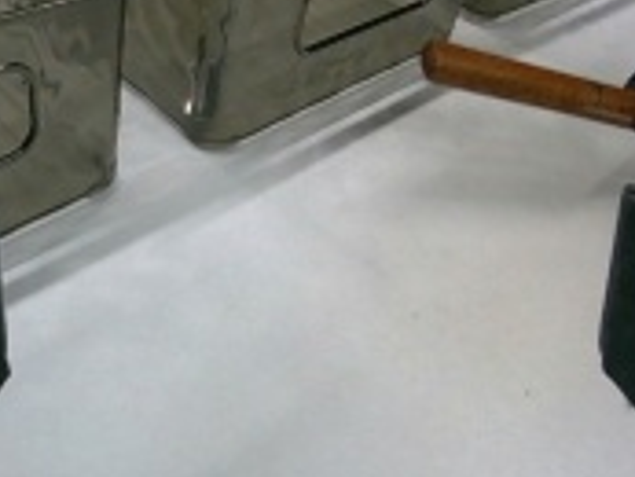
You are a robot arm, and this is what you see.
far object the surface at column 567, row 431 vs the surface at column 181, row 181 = surface at column 181, row 181
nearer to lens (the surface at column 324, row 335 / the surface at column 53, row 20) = surface at column 53, row 20
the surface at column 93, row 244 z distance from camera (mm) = 243
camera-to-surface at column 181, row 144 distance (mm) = 284
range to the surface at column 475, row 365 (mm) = 241
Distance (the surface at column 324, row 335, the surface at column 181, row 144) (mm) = 93
